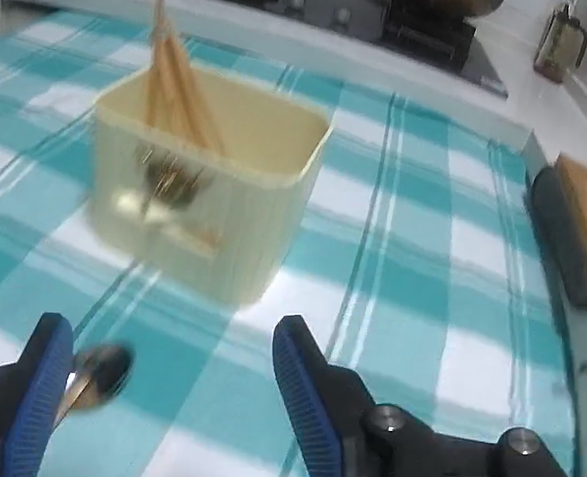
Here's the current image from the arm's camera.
Question: Can you tell how far the spot at pixel (556, 55) is from the camera?
Answer: 39.0 in

Question: How much distance lies between the spot at pixel (499, 399) and the spot at pixel (271, 326), point to point?
Answer: 8.2 in

Question: Which of the spot at pixel (333, 201) and the spot at pixel (499, 399) is at the greater distance from the camera?
Answer: The spot at pixel (333, 201)

Question: From the camera, how far is the spot at pixel (271, 326)?
Answer: 14.3 in

Question: Relative to the camera, is the spot at pixel (133, 451) nearer than the spot at pixel (402, 202)? True or false?
Answer: True

Question: For this image, determine the depth of the spot at pixel (439, 192).
Answer: 22.5 in

